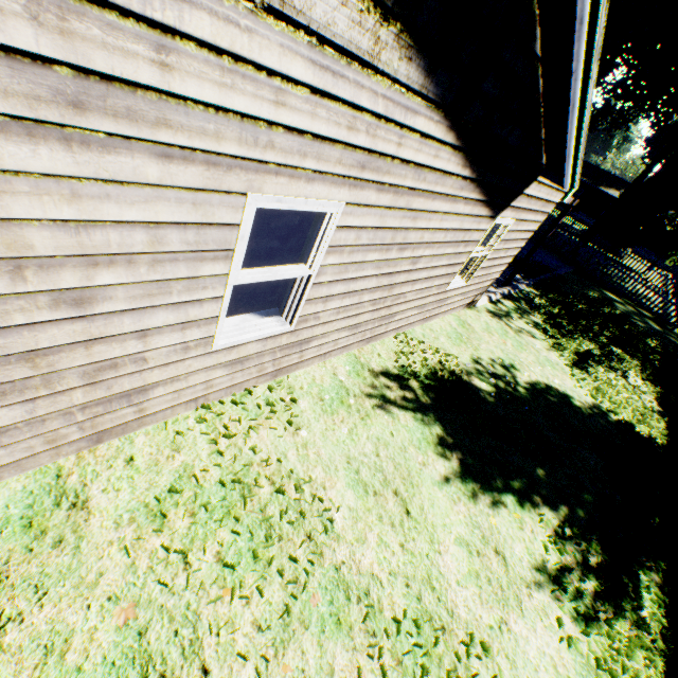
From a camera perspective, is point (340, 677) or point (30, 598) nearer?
point (30, 598)

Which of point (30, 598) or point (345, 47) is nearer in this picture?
point (345, 47)

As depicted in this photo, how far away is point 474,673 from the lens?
10.0ft

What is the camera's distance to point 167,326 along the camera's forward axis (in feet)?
9.09

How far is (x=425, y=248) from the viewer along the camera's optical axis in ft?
16.1

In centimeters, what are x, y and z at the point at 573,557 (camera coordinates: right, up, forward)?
(308, -287, 445)

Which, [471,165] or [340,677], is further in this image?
[471,165]

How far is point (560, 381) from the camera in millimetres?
8148

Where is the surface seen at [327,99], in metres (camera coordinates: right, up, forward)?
(-0.08, 1.63, 2.30)

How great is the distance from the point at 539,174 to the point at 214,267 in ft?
18.9

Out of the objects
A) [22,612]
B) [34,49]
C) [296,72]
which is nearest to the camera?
[34,49]

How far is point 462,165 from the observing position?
4.02 m

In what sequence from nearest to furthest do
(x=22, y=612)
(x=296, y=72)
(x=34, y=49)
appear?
(x=34, y=49) < (x=296, y=72) < (x=22, y=612)

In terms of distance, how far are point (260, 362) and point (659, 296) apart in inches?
892

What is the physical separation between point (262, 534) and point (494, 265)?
7.43 metres

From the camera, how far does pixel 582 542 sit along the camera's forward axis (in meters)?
4.70

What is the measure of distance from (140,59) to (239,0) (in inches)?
22.4

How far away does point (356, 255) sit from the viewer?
3.87m

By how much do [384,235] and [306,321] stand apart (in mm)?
1368

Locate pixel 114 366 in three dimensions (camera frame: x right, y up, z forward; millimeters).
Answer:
(-1779, -214, 2691)

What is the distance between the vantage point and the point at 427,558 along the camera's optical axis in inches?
145

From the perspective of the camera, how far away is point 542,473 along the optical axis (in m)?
5.45

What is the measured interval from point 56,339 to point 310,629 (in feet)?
9.79
